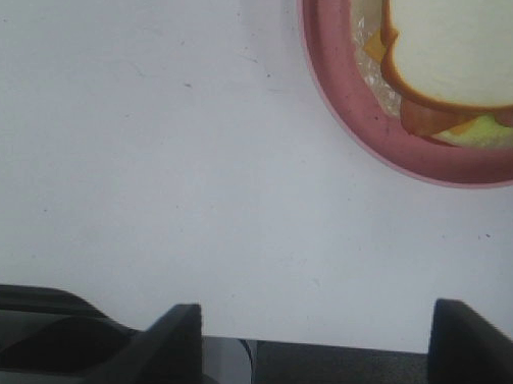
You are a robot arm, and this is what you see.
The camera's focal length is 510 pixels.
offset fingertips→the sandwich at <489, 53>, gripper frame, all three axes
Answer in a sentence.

That's 9.5 cm right, 5.2 cm up and 17.8 cm forward.

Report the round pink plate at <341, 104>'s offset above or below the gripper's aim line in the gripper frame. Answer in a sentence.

Go 2.1 cm up.

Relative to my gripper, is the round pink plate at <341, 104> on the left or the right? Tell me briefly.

My answer: right.

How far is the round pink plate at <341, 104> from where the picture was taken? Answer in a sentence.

I'd say 31.0 cm.

